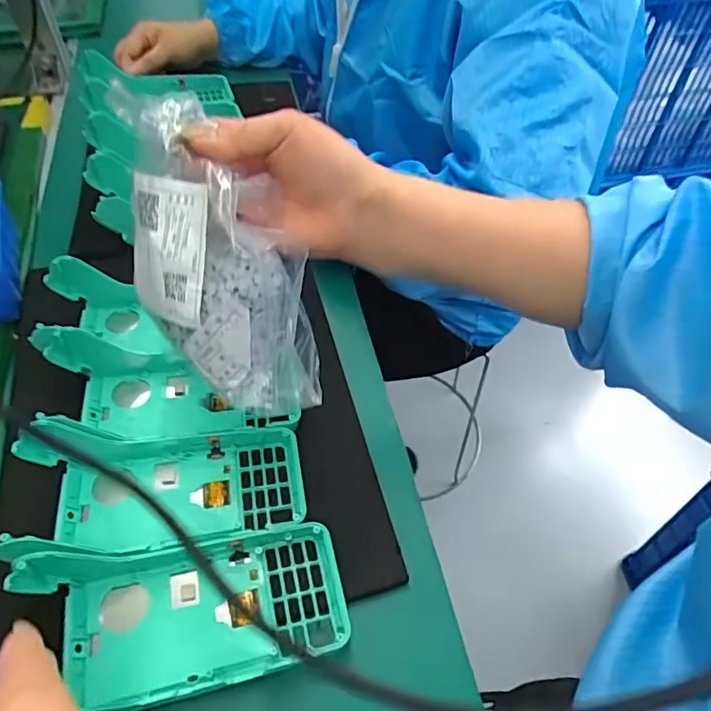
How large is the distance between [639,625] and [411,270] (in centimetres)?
24.0

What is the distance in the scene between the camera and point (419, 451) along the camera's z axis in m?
1.29

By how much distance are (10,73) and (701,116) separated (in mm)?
1272

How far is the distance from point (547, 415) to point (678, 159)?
642 mm

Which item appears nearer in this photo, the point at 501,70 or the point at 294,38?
the point at 501,70

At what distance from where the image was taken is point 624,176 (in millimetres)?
1249

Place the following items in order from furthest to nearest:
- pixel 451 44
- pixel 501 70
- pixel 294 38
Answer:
pixel 294 38, pixel 451 44, pixel 501 70

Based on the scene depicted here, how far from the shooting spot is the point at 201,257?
30.6 centimetres

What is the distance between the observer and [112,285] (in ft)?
1.51

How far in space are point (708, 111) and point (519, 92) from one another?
3.266 ft

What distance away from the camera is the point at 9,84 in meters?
0.73

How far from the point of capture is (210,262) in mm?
317

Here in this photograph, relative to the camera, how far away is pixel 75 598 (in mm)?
323

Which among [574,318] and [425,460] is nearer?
[574,318]

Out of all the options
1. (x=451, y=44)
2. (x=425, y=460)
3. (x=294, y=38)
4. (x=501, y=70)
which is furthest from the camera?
(x=425, y=460)

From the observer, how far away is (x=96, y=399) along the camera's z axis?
0.42 metres

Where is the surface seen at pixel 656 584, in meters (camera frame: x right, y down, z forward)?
(0.171, 0.130, 0.316)

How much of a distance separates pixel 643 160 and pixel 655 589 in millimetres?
1183

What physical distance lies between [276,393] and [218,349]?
4.4 centimetres

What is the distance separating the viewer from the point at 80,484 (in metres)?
0.37

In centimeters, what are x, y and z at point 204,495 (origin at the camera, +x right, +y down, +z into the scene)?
(-10.1, 9.4, 37.2)

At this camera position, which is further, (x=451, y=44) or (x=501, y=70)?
(x=451, y=44)

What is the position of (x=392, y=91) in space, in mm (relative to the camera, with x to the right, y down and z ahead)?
(37, -267, 562)
